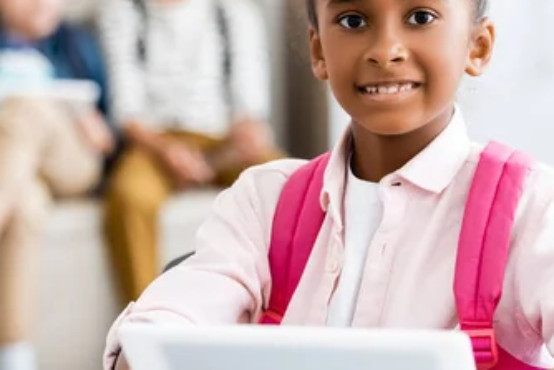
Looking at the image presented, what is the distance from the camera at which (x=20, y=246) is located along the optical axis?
10.1 ft

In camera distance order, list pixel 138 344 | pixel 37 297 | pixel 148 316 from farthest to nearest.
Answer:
pixel 37 297, pixel 148 316, pixel 138 344

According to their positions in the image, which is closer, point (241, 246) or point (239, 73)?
point (241, 246)

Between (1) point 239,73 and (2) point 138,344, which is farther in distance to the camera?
(1) point 239,73

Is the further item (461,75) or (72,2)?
(72,2)

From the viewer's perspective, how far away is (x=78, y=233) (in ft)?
10.3

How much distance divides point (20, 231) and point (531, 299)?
2.01 meters

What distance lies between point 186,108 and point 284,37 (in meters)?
0.65

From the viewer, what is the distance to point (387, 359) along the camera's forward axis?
0.92 meters

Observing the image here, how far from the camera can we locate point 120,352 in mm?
1220

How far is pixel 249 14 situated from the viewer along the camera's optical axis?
3549 millimetres

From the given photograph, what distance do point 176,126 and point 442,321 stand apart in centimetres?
224

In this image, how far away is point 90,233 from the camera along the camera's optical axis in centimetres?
315

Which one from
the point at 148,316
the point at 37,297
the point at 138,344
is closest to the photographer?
the point at 138,344

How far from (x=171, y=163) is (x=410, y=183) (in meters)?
2.01

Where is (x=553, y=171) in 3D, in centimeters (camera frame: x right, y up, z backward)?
(21, 1, -124)

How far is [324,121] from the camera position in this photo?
372 cm

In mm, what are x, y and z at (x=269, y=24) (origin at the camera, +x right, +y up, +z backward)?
(-18, 400, -4025)

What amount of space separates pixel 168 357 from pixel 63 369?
2230mm

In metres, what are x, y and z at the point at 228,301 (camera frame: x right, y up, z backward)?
(-0.04, -0.09, -1.28)

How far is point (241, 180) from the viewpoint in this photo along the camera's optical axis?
138cm

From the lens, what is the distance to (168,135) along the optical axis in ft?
11.2

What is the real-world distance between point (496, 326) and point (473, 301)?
43mm
